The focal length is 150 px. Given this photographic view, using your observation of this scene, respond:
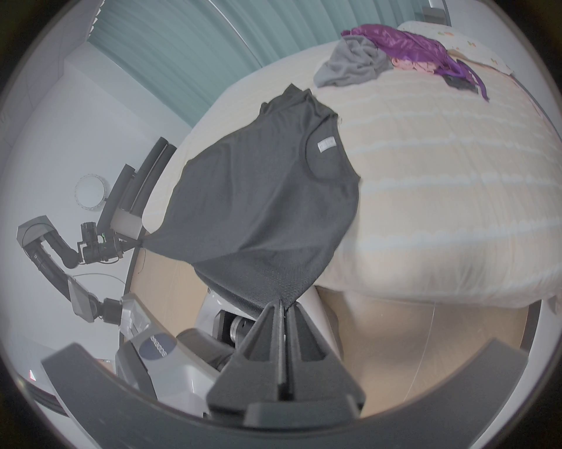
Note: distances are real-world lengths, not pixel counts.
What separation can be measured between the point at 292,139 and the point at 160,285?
66.06 inches

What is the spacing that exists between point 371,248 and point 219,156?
457mm

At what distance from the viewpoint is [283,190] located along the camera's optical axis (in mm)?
234

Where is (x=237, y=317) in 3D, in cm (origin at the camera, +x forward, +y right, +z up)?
(45.9, -14.6, -31.8)

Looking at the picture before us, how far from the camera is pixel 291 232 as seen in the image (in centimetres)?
20.5

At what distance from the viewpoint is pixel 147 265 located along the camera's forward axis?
4.936 ft

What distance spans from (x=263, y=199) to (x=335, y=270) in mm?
159

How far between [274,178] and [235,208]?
3.68 inches

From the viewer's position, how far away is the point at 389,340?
1.211 ft

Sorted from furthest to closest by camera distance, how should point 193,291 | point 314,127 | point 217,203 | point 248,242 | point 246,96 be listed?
point 193,291, point 246,96, point 217,203, point 314,127, point 248,242

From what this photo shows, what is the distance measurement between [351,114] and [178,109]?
2.82 meters

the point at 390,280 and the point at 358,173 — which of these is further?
the point at 358,173

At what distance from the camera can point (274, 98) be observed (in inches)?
15.78

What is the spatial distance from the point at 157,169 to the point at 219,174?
7.323 ft

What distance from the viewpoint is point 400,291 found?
14.7cm

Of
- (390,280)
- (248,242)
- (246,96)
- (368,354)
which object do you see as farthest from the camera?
(246,96)

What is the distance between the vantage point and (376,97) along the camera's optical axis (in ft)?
0.77

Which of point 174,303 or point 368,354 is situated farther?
point 174,303

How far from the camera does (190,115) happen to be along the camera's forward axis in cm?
187.4

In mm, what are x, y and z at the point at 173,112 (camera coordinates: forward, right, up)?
(1748, -1720, 1798)

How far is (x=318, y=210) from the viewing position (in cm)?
20.0

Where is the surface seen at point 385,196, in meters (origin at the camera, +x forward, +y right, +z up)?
(0.171, 0.135, 0.036)
